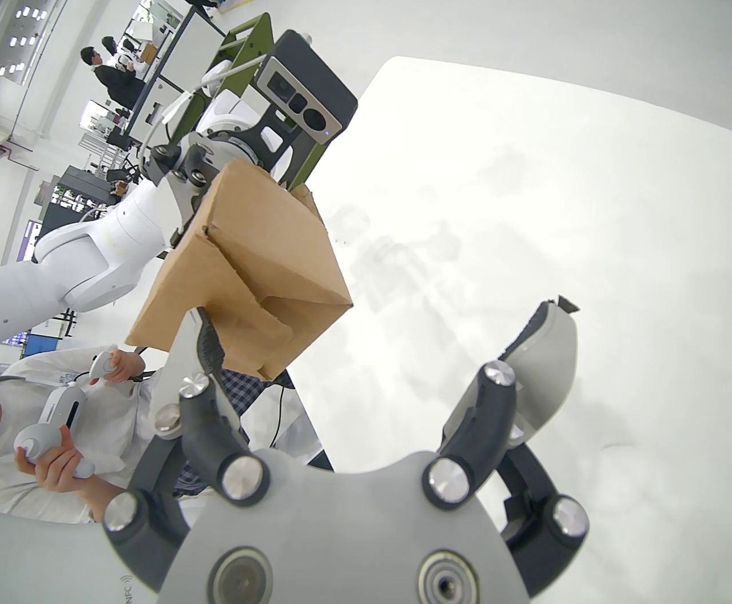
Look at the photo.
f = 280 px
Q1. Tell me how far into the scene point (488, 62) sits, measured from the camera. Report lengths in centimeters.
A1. 109.4 cm

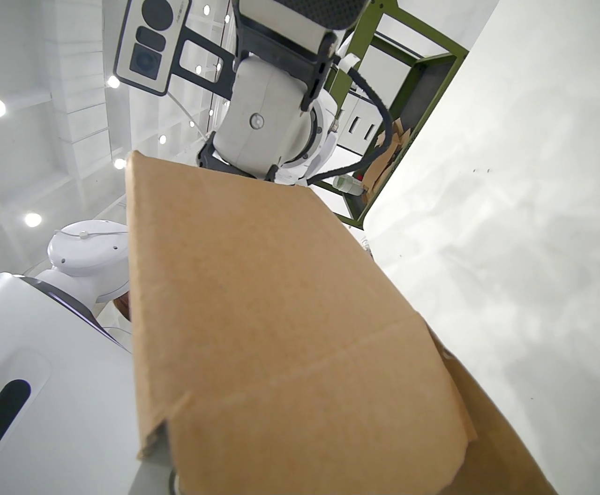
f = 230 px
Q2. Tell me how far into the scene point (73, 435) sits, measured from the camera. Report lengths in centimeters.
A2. 19.6 cm

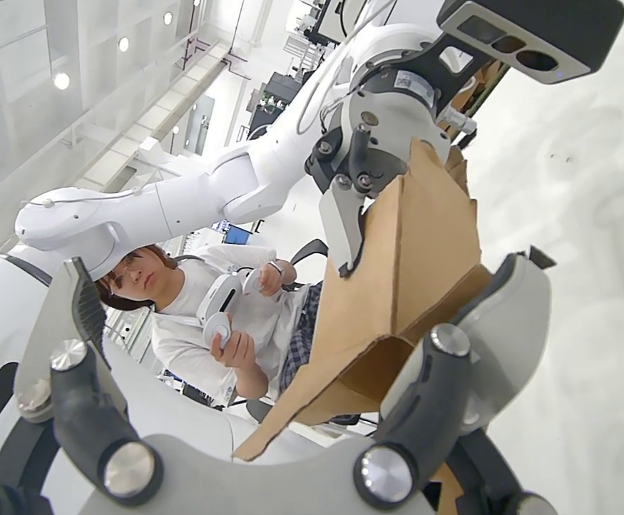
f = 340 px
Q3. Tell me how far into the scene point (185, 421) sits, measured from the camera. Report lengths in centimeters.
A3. 40.6 cm

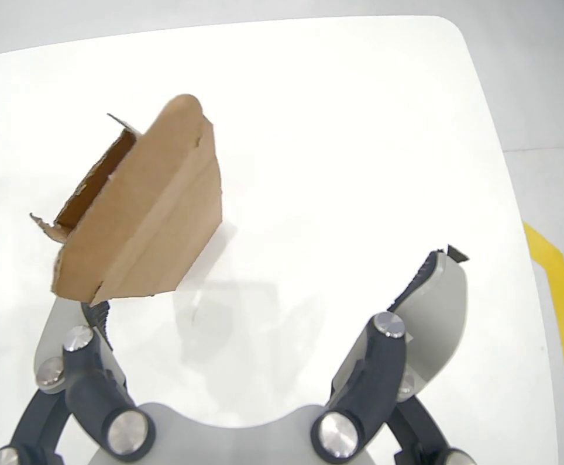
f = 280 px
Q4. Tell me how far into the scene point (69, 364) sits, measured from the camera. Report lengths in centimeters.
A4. 6.8 cm

